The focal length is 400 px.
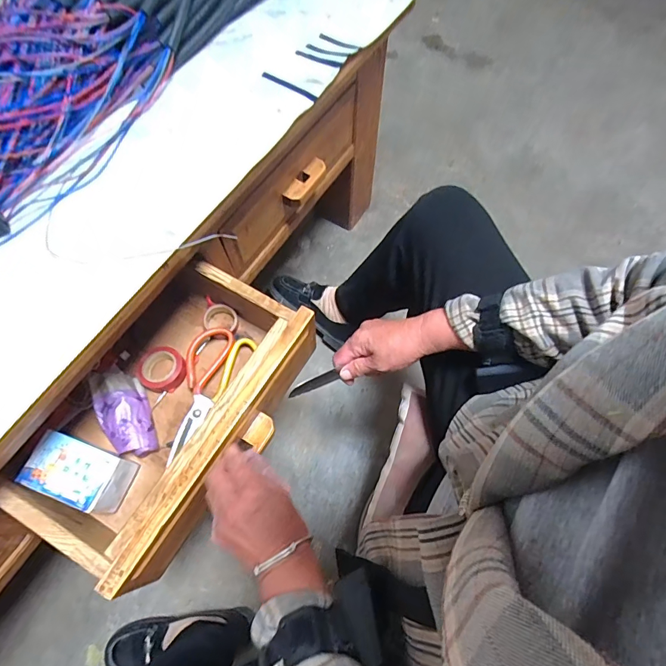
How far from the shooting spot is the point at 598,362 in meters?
0.152

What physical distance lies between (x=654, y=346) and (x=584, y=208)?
4.505 feet

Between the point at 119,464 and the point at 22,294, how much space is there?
0.218 m

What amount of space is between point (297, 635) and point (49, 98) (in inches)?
25.15

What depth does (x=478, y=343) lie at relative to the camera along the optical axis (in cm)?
41.2

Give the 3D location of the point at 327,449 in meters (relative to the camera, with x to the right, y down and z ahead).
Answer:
(-0.011, 0.253, 0.860)

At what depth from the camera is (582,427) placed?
147mm

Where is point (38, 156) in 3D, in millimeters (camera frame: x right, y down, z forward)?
(-350, -209, 507)

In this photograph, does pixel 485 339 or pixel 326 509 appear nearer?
pixel 485 339

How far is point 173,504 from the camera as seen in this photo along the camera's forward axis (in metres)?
0.437

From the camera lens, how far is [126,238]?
1.519ft

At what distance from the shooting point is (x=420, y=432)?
534 millimetres

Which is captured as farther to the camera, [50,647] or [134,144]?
[50,647]

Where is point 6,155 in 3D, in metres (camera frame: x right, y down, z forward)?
(-0.369, -0.200, 0.484)

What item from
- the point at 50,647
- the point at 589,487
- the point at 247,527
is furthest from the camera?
the point at 50,647

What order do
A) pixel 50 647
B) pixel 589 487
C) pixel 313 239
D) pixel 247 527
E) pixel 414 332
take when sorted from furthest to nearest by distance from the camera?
pixel 313 239 → pixel 50 647 → pixel 414 332 → pixel 247 527 → pixel 589 487

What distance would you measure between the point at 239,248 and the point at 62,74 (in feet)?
0.938

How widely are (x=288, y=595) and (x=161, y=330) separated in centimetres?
43.6

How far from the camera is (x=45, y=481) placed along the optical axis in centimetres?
48.0

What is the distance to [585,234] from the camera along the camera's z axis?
3.789 ft

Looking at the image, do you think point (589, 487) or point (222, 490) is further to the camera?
point (222, 490)

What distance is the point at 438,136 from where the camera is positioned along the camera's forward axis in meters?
1.273

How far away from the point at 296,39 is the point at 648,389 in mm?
678
